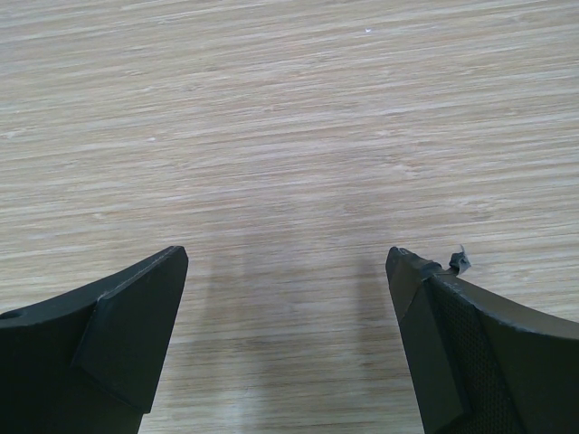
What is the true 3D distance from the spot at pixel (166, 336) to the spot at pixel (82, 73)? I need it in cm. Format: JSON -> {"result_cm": 21.6}
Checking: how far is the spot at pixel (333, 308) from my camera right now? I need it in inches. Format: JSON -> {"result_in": 6.8}
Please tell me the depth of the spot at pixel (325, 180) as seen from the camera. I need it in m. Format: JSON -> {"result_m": 0.200}
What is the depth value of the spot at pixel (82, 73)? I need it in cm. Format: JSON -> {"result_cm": 25.1}
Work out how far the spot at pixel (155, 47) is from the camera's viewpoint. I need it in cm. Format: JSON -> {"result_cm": 25.3}
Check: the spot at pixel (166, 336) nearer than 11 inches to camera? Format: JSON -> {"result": true}
